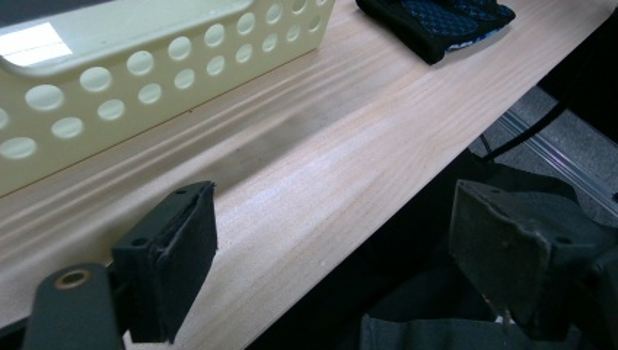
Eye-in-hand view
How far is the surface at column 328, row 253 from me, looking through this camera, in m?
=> 0.130 meters
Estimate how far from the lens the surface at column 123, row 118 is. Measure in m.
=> 0.125 meters
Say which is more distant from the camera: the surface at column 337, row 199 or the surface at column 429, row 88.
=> the surface at column 429, row 88
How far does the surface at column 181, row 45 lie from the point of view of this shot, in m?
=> 0.118 meters
